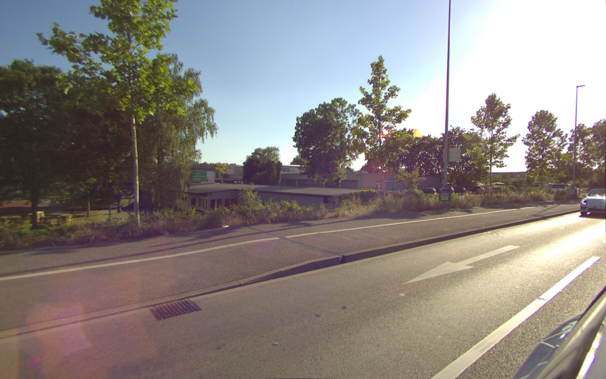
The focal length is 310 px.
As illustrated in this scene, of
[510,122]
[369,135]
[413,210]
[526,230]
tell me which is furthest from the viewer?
[510,122]

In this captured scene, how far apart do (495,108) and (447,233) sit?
20026 mm

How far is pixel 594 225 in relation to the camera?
11.7 m

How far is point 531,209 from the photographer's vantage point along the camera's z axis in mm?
16826

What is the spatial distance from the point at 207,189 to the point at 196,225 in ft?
112

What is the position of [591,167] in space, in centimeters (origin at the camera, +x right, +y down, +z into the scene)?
(3524, -215, 3780)

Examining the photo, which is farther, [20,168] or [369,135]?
[20,168]

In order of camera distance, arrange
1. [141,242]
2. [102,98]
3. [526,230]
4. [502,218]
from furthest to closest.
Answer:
[502,218] > [526,230] > [102,98] > [141,242]

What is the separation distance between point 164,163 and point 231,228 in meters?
25.6

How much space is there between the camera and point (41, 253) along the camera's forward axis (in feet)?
19.2

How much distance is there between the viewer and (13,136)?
25188mm

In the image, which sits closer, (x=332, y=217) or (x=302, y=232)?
(x=302, y=232)

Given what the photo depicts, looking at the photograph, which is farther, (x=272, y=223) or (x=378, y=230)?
(x=272, y=223)

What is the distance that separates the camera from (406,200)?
1565 centimetres

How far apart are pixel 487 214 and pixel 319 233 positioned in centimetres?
960

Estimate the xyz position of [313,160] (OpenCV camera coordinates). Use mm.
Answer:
(2163, -3541, 45151)

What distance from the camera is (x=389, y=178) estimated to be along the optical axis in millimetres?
64414

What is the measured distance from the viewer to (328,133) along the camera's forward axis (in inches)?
1643

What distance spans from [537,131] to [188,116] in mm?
36178

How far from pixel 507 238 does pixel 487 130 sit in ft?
63.5

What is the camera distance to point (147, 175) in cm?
3355

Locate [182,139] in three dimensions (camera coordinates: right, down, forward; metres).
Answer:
(-12.43, -4.78, 33.38)

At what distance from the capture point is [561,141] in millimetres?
31424
